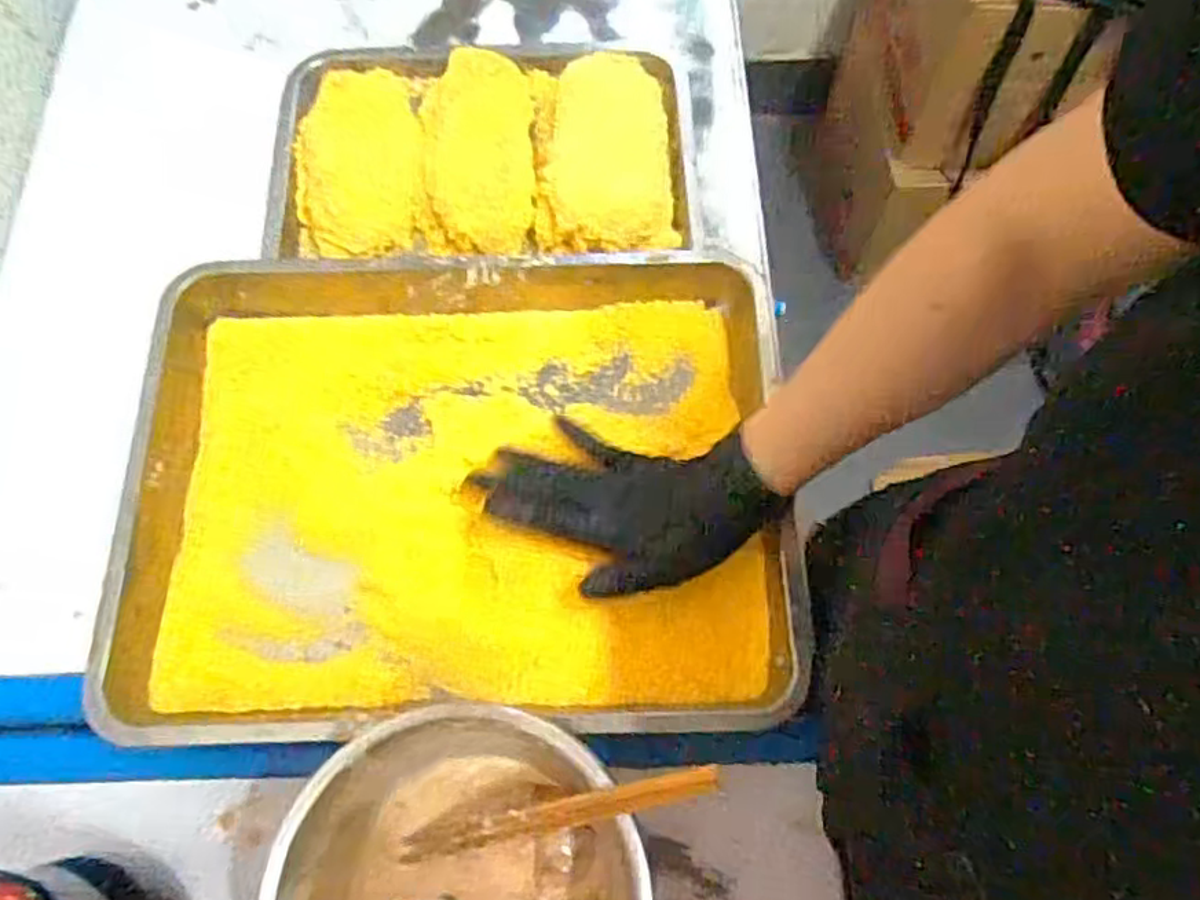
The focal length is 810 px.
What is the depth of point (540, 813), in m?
0.43
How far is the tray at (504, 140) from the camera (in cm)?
68.0
